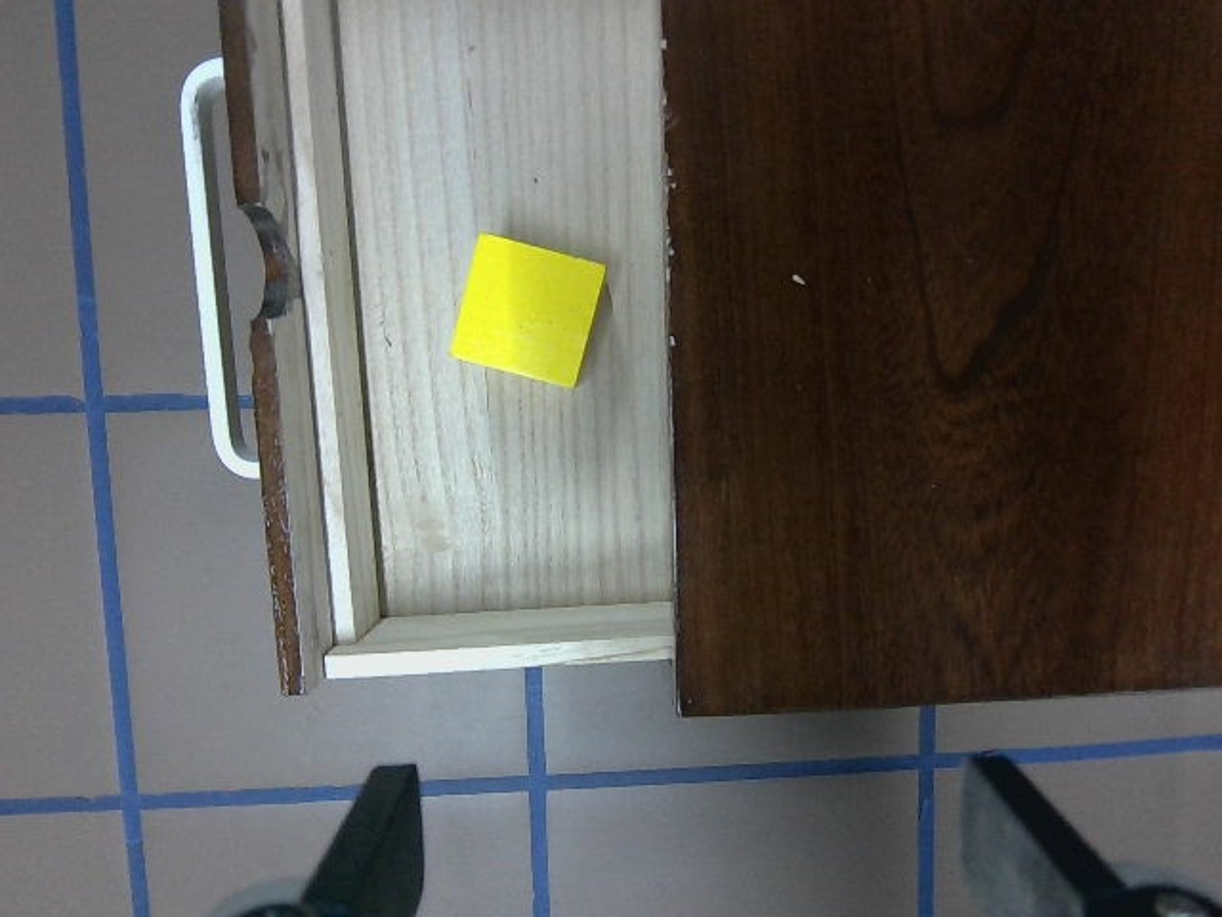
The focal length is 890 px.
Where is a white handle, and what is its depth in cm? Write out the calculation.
Pixel: (205, 81)
Edges: (199, 65), (235, 472)
Size in pixels = √((235 - 199)² + (472 - 65)²) = 409 px
Real size ≈ 16.0 cm
Distance = focal length × real size / size in pixels = 890 × 16.0 / 409 = 34.8 cm
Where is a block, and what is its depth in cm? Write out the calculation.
Pixel: (527, 310)
Edges: (465, 294), (591, 327)
Size in pixels = √((591 - 465)² + (327 - 294)²) = 130 px
Real size ≈ 5.0 cm
Distance = focal length × real size / size in pixels = 890 × 5.0 / 130 = 34.2 cm
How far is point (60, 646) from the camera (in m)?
0.519
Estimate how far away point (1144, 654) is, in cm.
32.7
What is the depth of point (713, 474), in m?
0.310
